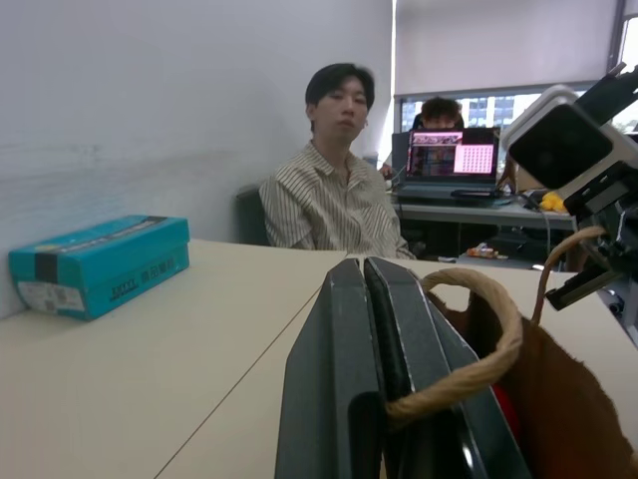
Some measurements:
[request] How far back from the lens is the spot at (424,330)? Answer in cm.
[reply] 6.6cm
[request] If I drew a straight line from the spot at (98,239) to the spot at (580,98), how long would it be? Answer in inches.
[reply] 24.0in
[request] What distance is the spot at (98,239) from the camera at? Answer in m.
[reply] 0.588m
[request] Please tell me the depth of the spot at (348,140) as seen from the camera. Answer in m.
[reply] 1.088m
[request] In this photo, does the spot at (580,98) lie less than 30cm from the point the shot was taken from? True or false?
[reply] True
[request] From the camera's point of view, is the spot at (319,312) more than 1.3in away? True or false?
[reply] True
